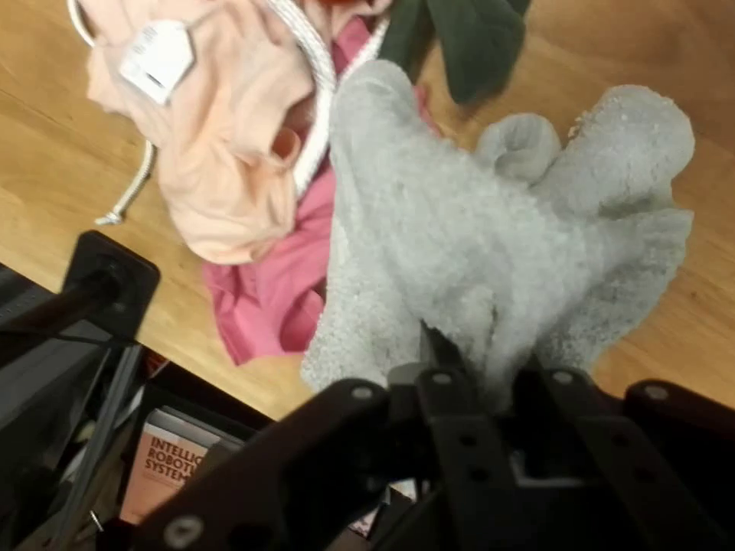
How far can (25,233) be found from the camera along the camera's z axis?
49.6cm

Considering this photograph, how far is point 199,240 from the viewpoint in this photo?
394 millimetres

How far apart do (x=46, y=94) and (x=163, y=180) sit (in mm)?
144

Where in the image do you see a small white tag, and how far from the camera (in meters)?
(158, 61), 0.355 meters

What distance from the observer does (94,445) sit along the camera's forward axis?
57.81 inches

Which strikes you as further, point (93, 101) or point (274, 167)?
point (93, 101)

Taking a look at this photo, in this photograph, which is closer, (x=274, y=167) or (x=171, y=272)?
(x=274, y=167)

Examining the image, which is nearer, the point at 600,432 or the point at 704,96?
the point at 600,432

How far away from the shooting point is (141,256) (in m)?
0.481

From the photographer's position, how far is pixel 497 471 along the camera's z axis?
0.295 ft

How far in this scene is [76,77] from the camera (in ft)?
1.440

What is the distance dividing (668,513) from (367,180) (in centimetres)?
10.4

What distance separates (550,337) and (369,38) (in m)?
0.297

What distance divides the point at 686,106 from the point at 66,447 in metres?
1.781

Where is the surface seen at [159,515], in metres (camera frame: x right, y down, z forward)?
(-0.032, 0.037, 0.086)

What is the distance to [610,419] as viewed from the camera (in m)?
0.104

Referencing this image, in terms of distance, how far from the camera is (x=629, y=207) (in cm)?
15.3

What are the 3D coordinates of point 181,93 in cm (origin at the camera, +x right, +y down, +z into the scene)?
(-12.0, -11.7, 36.3)
